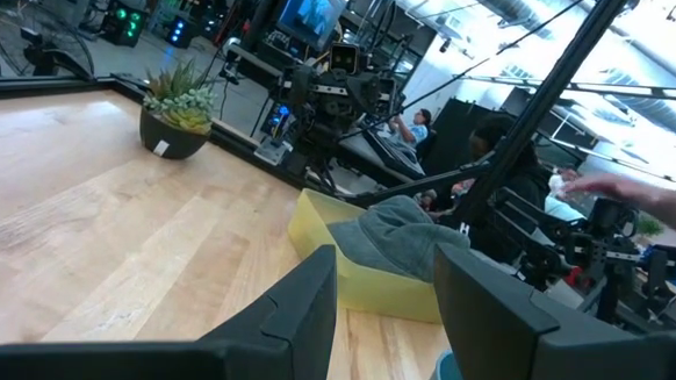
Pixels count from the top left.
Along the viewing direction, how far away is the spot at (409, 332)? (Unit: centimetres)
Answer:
50.3 cm
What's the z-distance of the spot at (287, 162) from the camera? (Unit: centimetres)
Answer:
78.9 cm
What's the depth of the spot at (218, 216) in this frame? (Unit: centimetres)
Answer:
50.6 cm
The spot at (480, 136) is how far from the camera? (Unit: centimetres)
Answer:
163.7 cm
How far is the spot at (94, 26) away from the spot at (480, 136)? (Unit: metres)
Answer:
5.069 m
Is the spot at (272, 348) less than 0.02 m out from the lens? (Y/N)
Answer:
N
